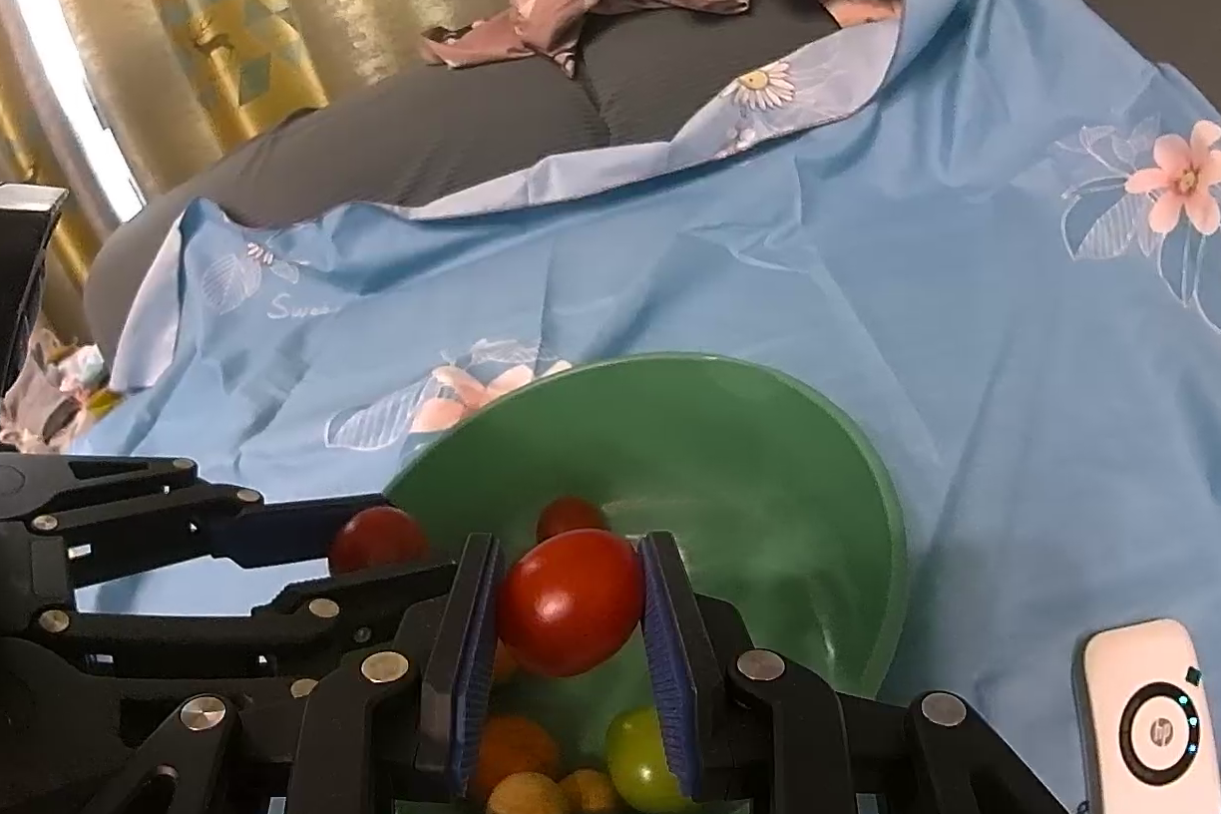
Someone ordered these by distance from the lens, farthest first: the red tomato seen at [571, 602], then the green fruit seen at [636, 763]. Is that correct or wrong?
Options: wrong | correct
wrong
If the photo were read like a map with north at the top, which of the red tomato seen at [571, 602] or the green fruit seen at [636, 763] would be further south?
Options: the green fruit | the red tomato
the green fruit
